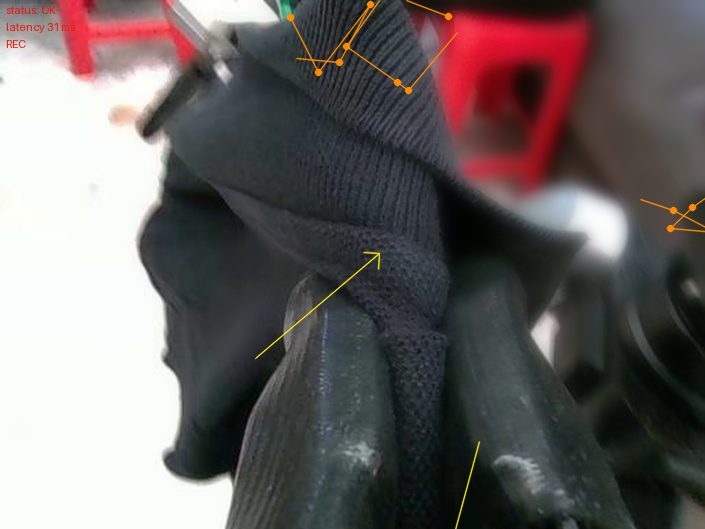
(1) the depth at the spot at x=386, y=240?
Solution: 7.4cm.
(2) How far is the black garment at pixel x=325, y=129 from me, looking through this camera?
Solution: 8.3cm.
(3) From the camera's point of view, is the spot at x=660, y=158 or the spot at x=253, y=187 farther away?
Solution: The spot at x=660, y=158.
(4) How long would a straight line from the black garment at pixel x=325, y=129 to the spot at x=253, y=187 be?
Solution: 2.0cm.
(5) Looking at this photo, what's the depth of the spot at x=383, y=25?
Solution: 7.7cm.
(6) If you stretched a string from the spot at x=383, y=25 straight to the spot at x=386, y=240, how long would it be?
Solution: 3.1cm.
